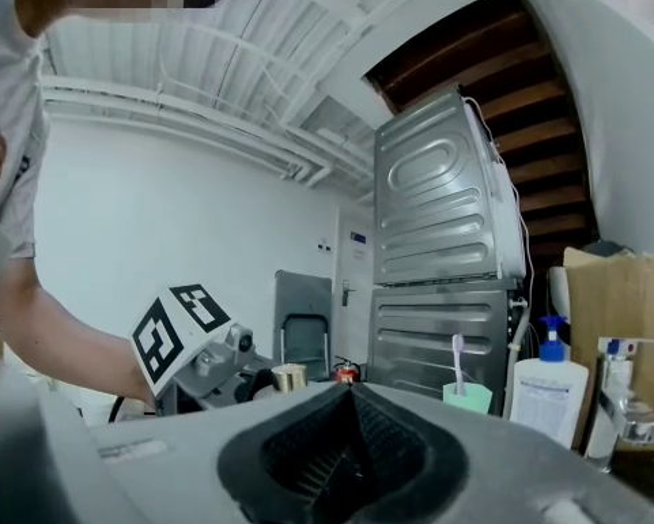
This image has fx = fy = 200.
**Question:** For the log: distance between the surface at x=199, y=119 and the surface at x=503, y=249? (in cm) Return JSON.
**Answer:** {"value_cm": 247.7}

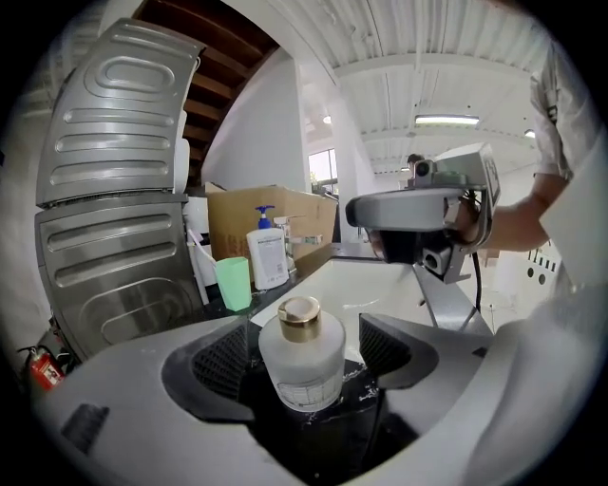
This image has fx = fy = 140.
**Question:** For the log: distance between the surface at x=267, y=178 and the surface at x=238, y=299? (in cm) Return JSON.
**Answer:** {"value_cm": 116.5}

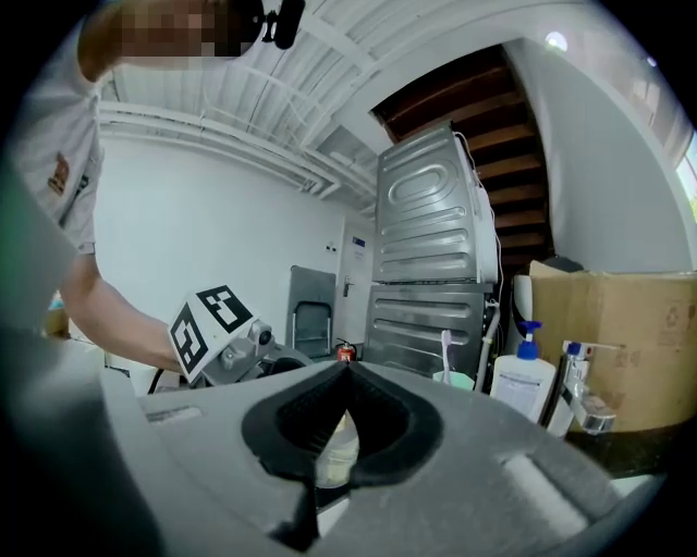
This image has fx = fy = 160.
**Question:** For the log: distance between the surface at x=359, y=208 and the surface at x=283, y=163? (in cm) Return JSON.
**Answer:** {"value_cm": 165.7}

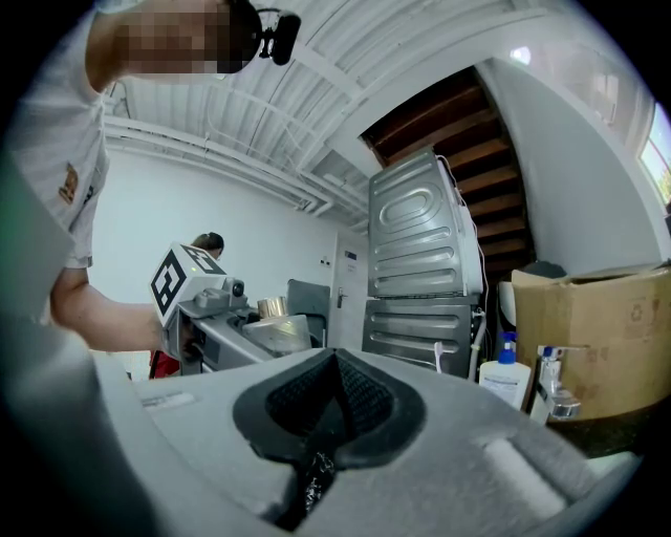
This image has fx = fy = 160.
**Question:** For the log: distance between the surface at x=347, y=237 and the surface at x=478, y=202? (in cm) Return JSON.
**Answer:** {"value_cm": 223.8}

